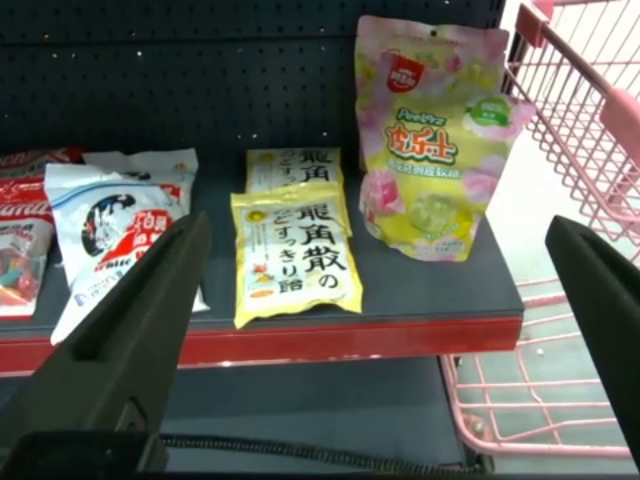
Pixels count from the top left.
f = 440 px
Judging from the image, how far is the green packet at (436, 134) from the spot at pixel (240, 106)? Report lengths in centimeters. 27.5 cm.
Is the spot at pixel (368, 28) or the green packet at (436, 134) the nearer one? The green packet at (436, 134).
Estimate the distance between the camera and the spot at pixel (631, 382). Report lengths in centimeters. 8.6 cm.
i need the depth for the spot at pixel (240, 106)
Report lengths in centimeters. 56.8 cm.
